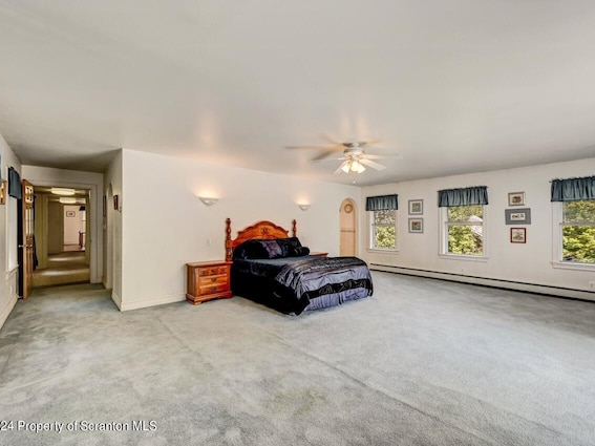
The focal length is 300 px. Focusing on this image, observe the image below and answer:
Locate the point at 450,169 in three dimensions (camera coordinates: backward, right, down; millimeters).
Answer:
(-6036, 3140, -1095)

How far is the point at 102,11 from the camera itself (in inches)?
65.9

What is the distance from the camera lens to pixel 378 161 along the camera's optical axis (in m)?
5.31

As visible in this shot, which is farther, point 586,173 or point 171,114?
point 586,173

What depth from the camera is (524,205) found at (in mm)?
5723

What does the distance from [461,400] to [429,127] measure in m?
2.79

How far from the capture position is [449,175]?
678 cm

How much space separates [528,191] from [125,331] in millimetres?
7094

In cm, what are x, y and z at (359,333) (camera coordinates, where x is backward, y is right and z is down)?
(-358, 75, 132)

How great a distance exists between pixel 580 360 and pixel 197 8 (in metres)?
4.24

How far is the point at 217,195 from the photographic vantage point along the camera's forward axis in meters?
5.71

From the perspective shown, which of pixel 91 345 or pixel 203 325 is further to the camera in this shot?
pixel 203 325

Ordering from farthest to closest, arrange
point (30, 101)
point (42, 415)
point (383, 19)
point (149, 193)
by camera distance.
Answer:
point (149, 193)
point (30, 101)
point (42, 415)
point (383, 19)

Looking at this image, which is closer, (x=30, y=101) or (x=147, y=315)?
(x=30, y=101)

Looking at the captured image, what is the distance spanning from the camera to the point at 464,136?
12.6 ft

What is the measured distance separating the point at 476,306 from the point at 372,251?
13.1ft

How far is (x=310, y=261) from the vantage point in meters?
4.96

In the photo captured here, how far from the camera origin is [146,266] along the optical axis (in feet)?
16.0

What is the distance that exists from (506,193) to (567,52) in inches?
186

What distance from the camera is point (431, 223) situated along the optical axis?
7226mm

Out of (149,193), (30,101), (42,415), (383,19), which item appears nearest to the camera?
(383,19)

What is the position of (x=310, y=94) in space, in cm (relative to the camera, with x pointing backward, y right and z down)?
(-267, 12, -113)

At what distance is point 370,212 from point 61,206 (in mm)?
12445
